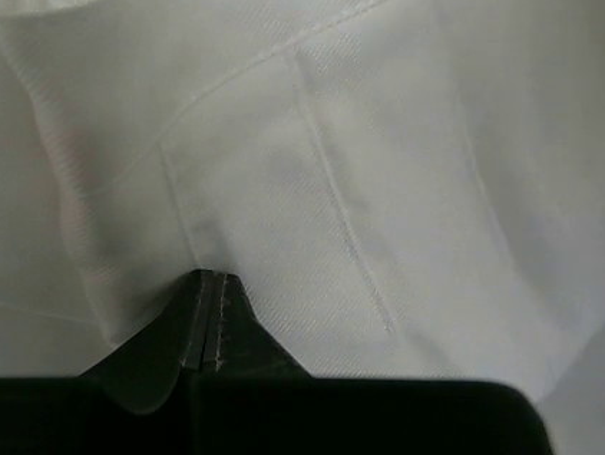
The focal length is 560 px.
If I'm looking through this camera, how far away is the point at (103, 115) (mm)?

I'd say 125mm.

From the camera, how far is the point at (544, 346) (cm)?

That's 20cm.

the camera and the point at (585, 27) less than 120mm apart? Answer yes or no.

no

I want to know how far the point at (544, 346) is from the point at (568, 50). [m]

roughly 0.10m

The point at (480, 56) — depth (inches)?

It's roughly 6in from the lens.

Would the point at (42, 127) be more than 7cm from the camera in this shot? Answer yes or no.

yes

